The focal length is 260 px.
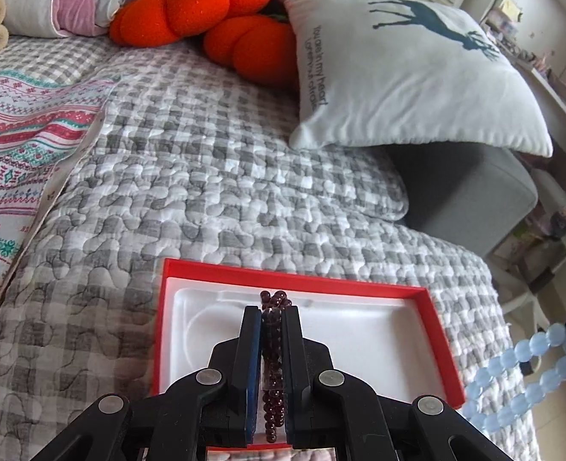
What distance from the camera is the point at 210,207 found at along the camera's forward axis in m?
0.265

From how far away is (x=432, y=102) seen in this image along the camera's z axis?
0.350m

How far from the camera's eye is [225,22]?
514mm

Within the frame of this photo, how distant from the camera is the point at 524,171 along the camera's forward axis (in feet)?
1.267

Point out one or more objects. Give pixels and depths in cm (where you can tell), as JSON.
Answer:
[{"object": "dark red bead strand", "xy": [273, 352]}, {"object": "quilted bed", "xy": [198, 180], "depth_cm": 28.8}, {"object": "red box", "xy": [296, 277], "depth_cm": 17.7}]

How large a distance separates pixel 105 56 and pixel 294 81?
0.407m

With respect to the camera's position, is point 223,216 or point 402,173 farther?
point 402,173

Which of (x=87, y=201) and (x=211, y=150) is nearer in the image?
(x=87, y=201)

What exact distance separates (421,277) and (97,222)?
31.3 centimetres

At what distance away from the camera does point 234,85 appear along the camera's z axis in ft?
1.675

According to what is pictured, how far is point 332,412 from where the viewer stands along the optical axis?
0.222 ft

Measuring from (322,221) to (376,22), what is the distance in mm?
318

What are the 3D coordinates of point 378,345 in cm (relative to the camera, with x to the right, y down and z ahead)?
(6.2, 7.4, 18.9)

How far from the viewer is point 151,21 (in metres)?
0.458

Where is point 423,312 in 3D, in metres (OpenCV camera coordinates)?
(0.102, 0.060, 0.209)

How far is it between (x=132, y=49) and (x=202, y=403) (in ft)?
2.166

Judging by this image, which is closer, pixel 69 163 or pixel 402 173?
pixel 69 163

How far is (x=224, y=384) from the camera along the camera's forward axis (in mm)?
76
